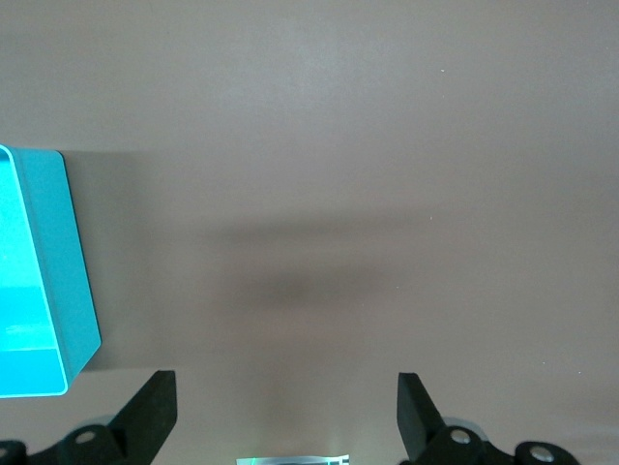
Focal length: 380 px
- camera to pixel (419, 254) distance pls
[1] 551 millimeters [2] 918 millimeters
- 1
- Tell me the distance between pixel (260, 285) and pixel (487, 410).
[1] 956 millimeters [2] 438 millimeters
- 2
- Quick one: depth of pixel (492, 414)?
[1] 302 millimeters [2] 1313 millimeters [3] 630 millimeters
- 3
